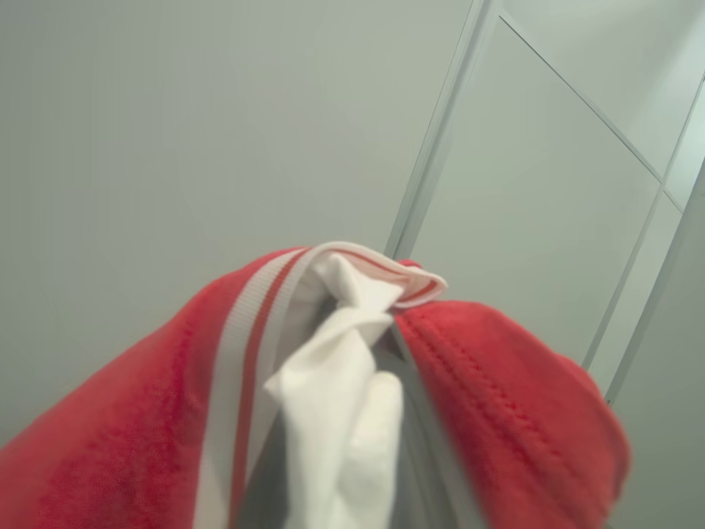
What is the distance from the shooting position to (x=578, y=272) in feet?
3.29

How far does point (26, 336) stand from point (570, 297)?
3.925 feet

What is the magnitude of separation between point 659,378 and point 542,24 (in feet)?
3.31

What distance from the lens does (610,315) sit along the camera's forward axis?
3.614 ft

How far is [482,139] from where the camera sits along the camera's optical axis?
2.464ft

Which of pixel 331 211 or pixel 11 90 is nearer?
pixel 11 90

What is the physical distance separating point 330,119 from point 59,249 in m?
0.45

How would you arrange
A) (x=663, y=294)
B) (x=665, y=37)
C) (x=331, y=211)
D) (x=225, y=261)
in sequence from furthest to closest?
(x=663, y=294) > (x=665, y=37) > (x=331, y=211) > (x=225, y=261)

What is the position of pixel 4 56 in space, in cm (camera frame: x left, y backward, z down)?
(40.8, -41.8, -24.4)

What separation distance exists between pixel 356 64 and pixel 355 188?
0.688 feet

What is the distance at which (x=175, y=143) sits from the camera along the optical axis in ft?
1.75

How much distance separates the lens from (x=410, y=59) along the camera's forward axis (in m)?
0.66

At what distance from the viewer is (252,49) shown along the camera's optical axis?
0.55 meters

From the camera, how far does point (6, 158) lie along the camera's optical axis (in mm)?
443

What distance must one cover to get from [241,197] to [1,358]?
408mm

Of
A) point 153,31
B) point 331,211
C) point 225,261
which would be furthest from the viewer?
point 331,211

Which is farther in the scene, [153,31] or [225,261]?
[225,261]

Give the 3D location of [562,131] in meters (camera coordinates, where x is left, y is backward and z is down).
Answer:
(-0.483, -0.826, -0.307)

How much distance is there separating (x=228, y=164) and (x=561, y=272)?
872mm

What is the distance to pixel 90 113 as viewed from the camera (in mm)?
475

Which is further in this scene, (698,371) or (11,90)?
(698,371)

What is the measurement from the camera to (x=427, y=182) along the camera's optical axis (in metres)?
0.71

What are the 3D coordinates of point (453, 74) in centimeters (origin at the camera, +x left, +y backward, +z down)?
(-18.1, -65.7, -34.1)
